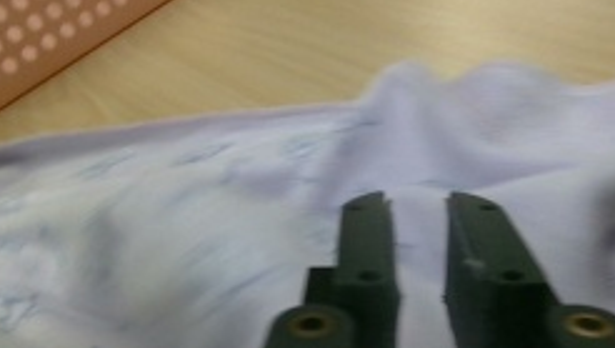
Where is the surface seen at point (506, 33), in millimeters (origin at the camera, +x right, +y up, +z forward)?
(116, 82, 311)

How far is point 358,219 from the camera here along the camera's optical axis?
97 mm

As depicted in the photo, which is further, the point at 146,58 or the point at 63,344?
the point at 146,58

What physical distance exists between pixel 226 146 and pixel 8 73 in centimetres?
19.5

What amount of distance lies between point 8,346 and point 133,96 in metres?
0.18

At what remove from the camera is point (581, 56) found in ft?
0.92

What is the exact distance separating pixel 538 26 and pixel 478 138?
0.12 m

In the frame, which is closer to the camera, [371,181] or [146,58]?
[371,181]

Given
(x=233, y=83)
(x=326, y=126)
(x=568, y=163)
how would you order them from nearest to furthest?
(x=568, y=163)
(x=326, y=126)
(x=233, y=83)

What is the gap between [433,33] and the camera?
1.082 feet

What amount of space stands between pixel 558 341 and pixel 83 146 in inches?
12.45

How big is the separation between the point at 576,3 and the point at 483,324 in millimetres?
301

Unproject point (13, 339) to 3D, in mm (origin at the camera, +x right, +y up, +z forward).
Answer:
(-119, -68, 232)

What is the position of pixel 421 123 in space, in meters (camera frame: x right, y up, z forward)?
(0.052, 0.022, 0.243)

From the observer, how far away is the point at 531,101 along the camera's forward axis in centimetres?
24.5

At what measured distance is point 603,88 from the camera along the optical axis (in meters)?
0.24

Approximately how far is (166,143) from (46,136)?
0.256ft

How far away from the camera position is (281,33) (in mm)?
375

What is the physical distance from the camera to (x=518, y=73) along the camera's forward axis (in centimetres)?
26.0

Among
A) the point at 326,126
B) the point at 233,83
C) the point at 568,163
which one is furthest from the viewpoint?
the point at 233,83

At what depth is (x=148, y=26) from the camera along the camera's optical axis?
43.3 centimetres

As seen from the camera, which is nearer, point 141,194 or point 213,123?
point 141,194

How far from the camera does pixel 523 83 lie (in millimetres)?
253
